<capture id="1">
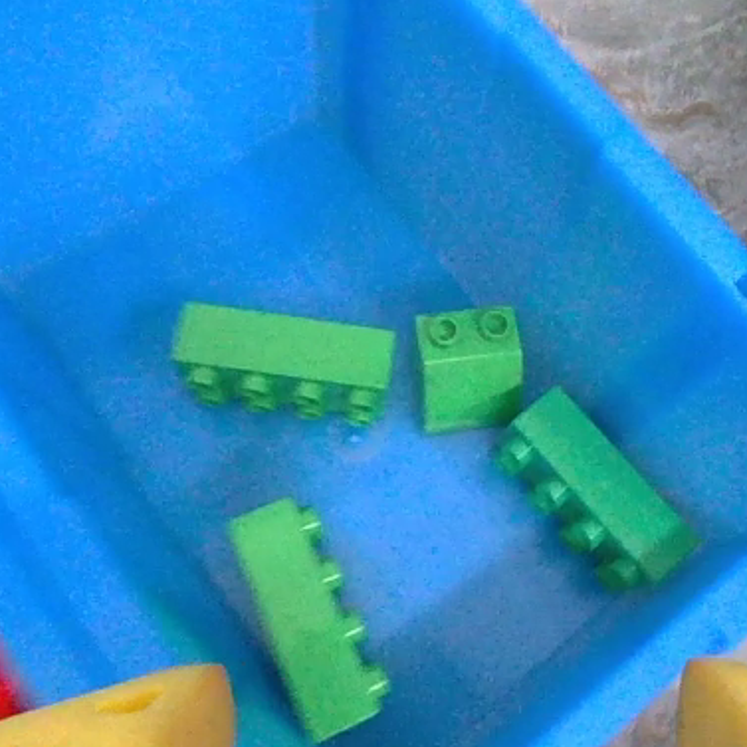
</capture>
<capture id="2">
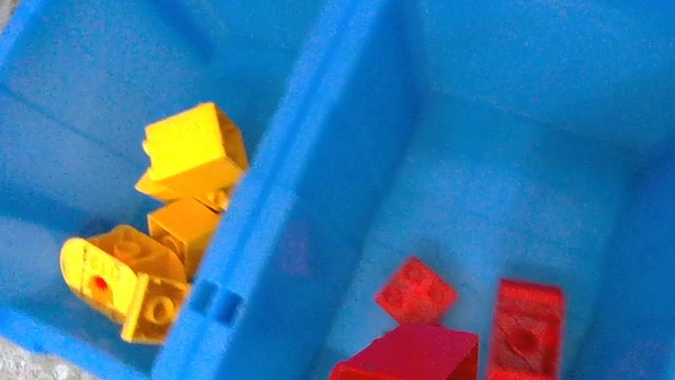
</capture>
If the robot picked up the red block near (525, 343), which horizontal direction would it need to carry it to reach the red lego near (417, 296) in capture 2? Left.
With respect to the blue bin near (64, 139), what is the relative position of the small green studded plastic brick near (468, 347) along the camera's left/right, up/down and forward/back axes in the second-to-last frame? 115 mm to the right, 57 mm down and 20 mm forward.
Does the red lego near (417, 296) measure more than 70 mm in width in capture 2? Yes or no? No.
